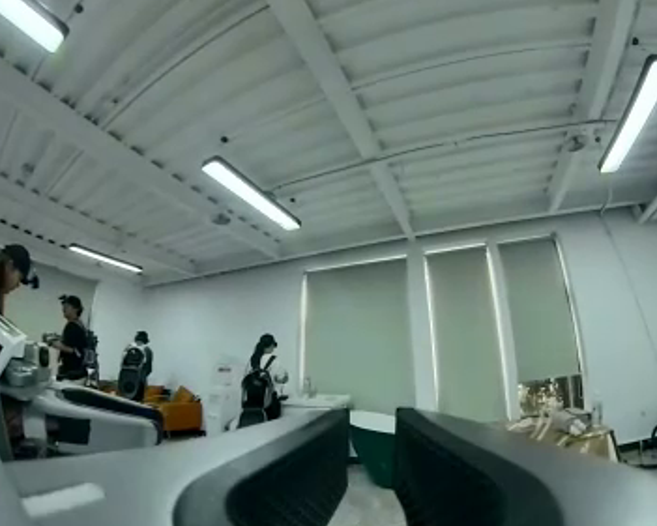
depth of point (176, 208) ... 10.6 ft
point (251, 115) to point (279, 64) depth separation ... 1.3 ft
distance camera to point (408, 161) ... 7.9 ft
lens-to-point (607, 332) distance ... 6.8 ft
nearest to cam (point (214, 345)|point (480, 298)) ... Point (480, 298)
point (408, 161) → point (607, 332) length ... 9.1 ft
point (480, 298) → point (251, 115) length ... 9.8 ft
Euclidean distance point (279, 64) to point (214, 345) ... 13.6 ft
